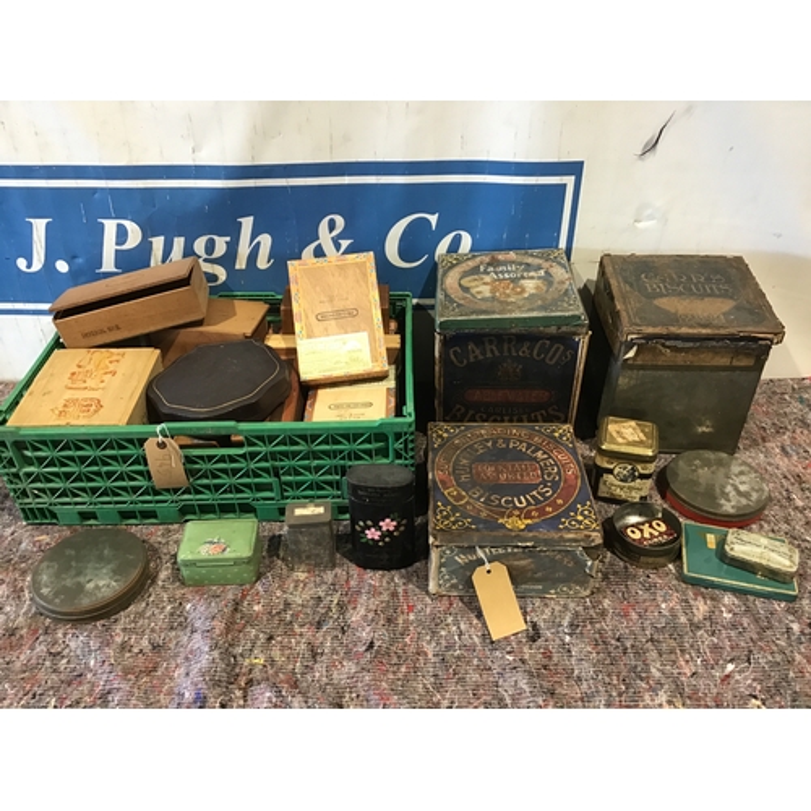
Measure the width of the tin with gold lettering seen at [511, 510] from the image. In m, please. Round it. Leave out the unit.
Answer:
0.3
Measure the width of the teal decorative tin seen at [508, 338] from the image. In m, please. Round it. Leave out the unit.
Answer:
0.2
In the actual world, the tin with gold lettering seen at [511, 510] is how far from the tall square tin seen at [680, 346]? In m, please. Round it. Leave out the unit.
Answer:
0.4
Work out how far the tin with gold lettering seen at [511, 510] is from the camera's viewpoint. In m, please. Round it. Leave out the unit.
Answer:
1.5
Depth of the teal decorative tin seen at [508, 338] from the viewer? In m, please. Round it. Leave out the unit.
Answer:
1.6
